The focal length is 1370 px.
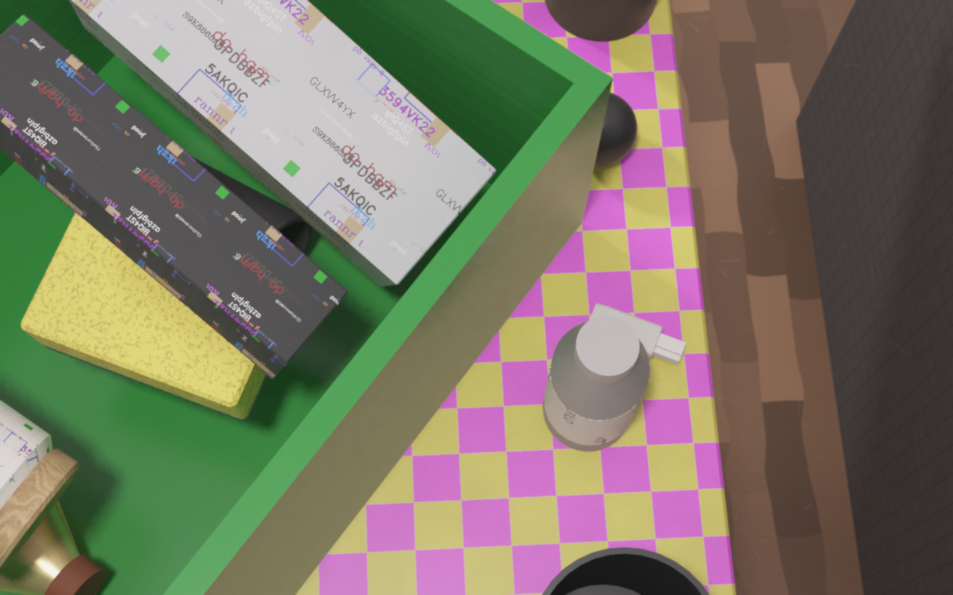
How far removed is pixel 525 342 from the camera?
0.766 m

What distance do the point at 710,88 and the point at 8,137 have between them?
1.093m

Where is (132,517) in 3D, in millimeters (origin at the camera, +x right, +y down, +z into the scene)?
(-182, 117, 726)

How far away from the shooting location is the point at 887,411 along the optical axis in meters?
1.285

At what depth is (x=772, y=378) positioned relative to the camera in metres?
1.459

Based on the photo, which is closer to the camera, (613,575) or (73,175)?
(73,175)

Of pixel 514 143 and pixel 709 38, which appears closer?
pixel 514 143

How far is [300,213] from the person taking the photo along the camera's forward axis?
711 millimetres

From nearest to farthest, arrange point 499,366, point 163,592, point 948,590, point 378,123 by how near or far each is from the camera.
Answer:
point 378,123 < point 163,592 < point 499,366 < point 948,590

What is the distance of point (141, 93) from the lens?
2.666 feet

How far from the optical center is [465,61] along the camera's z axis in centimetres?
68.4

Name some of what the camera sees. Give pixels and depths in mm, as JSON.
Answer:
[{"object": "bottle", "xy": [595, 384], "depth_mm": 658}]

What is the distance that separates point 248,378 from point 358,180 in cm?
10.8

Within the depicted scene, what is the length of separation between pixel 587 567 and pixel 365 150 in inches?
8.82

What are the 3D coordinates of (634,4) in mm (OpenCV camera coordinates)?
(92, -171, 799)

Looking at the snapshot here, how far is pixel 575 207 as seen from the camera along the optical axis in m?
0.746

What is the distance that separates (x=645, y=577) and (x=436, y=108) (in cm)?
27.6

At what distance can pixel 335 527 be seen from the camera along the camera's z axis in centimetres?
70.1
